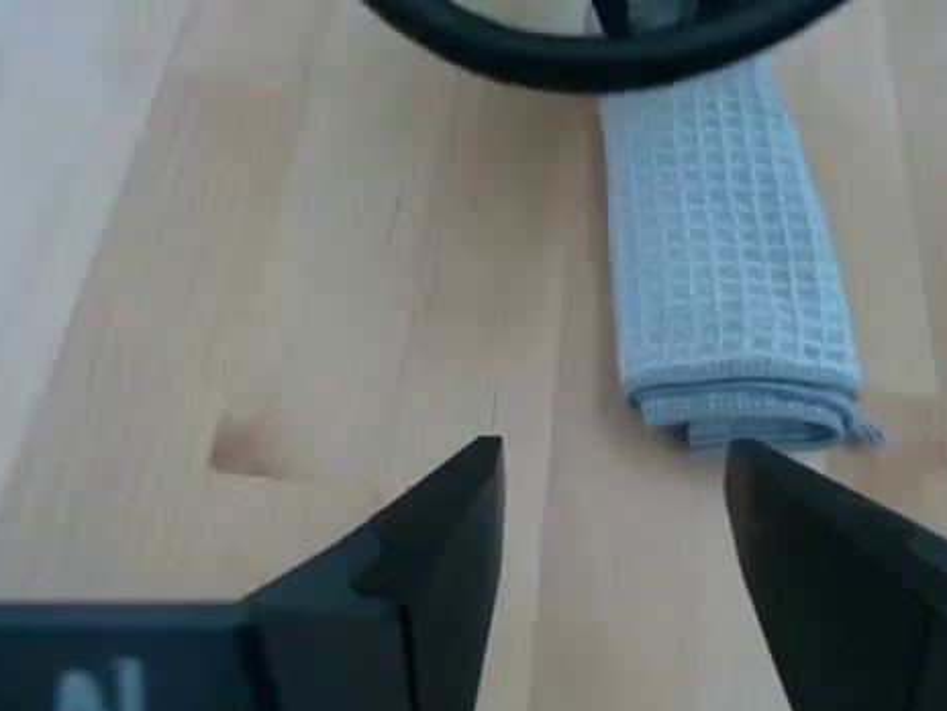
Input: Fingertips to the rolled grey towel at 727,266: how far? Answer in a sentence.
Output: From the fingertips, the distance to the rolled grey towel at 727,266 comes to 0.10 m.
